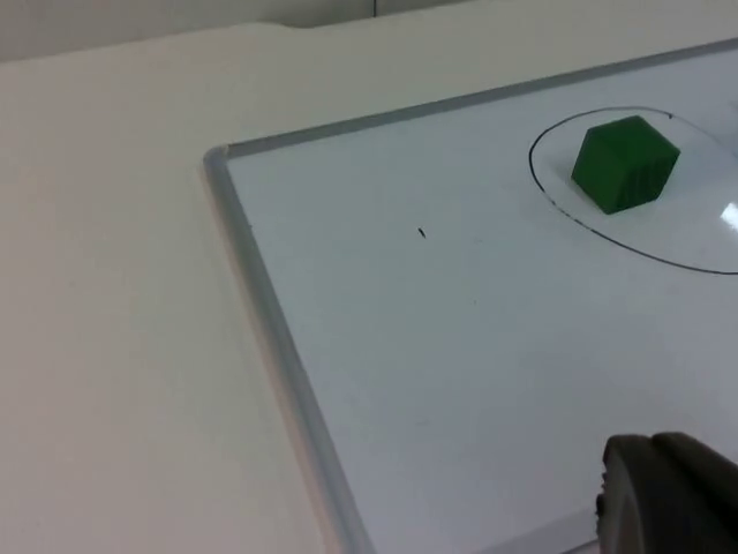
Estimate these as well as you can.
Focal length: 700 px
Edge to edge, the green cube spans eight centimetres.
The camera sees the green cube at a depth of fifty-two centimetres.
